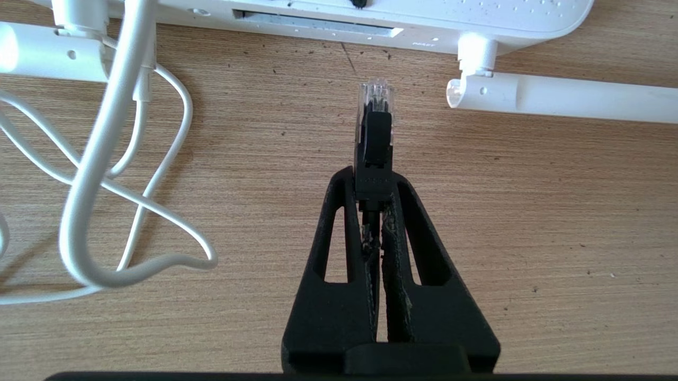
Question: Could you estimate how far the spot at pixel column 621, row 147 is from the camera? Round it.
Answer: About 7 inches

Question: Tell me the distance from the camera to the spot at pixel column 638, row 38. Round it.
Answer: About 7 inches

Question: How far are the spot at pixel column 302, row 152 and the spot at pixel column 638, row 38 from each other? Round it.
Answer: About 7 inches

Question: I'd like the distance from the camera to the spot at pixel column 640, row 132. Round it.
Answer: About 7 inches

